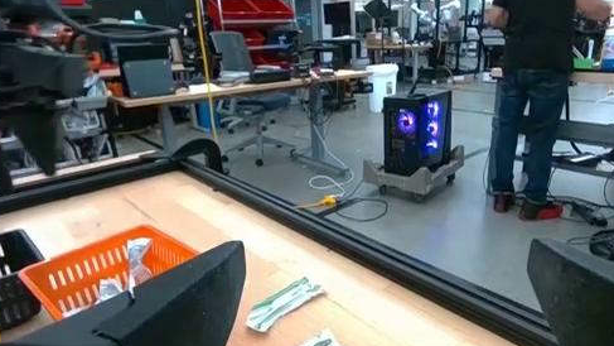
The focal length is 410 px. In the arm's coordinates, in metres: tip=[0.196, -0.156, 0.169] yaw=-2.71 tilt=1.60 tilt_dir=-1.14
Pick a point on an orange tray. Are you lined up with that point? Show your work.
Orange tray: pixel (81, 275)
Going straight down, the gripper lands: below the picture
Offset right in the picture ≈ -0.259 m
Offset up in the picture ≈ 0.225 m
Picture right, in the arm's axes = (cos(yaw), sin(yaw)) = (cos(-2.71), sin(-2.71)) = (-0.908, -0.418)
Picture up, in the arm's axes = (-sin(yaw), cos(yaw)) = (0.418, -0.908)
Move = offset right * picture right + offset up * picture up = -0.259 * (-0.908, -0.418) + 0.225 * (0.418, -0.908) = (0.329, -0.096) m
Goal = tip + move = (0.196, -0.156) + (0.329, -0.096) = (0.525, -0.252) m
Length of the move = sqrt(0.329^2 + (-0.096)^2) = 0.343 m
Lined up (within 0.02 m)? 0.343 >= 0.02, so no
